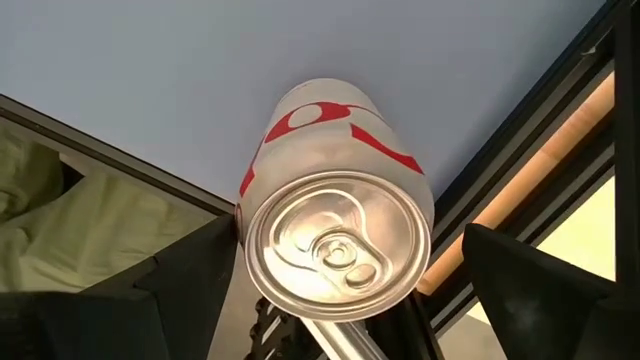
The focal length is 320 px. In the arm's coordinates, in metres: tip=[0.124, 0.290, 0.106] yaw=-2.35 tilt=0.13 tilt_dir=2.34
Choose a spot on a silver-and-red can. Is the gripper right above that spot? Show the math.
Silver-and-red can: pixel (335, 220)
Spot straight below the gripper: (355, 236)
Gap right in the image: about -0.007 m
Gap up in the image: about 0.013 m
Image right, in the arm's axes = (cos(yaw), sin(yaw)) = (cos(-2.35), sin(-2.35)) = (-0.703, -0.711)
Image up, in the arm's axes = (-sin(yaw), cos(yaw)) = (0.711, -0.703)
Move = gap right * image right + gap up * image up = -0.007 * (-0.703, -0.711) + 0.013 * (0.711, -0.703) = (0.014, -0.004) m
Goal = tip + move = (0.124, 0.290) + (0.014, -0.004) = (0.138, 0.286) m
Distance to move = sqrt(0.014^2 + (-0.004)^2) = 0.015 m
Lined up (within 0.02 m)? 0.015 < 0.02, so yes
